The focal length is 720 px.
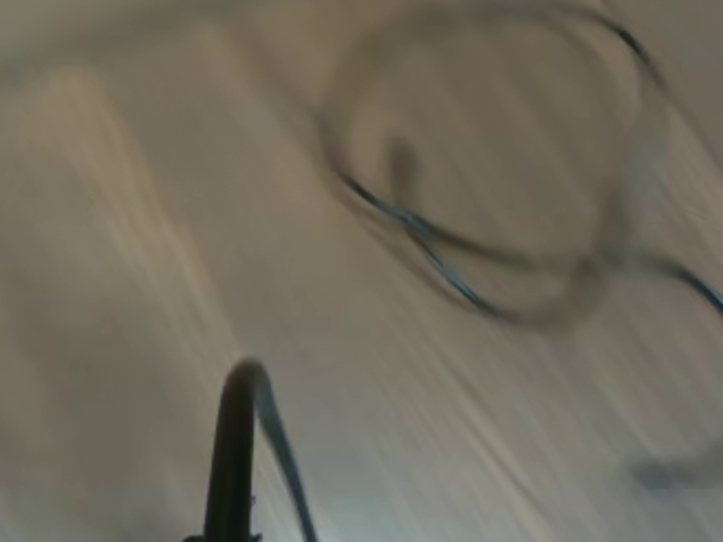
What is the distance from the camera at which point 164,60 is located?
1.575ft

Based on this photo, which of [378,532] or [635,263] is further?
[635,263]

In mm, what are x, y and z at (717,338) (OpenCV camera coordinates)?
(233, 46, 522)

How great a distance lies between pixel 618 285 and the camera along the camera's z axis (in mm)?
515

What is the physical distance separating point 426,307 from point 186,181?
174 millimetres

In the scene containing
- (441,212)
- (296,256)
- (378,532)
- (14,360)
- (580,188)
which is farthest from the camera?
(580,188)

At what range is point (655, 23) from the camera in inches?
22.73

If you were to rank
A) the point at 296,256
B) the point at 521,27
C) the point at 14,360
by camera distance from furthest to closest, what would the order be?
the point at 521,27 > the point at 296,256 > the point at 14,360

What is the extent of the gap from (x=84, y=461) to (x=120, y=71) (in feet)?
0.84

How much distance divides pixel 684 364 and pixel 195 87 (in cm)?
37.2

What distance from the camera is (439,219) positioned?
0.50 metres

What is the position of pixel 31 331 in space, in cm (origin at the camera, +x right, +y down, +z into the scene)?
(-19.4, 3.5, 39.7)

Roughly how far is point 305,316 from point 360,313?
0.04 meters

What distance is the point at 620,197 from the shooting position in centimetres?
54.0

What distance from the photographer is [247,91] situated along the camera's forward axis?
490 millimetres

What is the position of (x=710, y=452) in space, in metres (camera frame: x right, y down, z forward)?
(0.218, 0.117, 0.491)

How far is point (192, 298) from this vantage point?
0.43m

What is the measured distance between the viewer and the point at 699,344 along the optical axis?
0.52 meters

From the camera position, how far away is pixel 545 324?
491mm

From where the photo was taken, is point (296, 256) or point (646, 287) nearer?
point (296, 256)

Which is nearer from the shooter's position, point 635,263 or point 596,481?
point 596,481

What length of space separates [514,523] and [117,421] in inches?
9.58

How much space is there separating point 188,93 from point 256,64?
5.3 cm
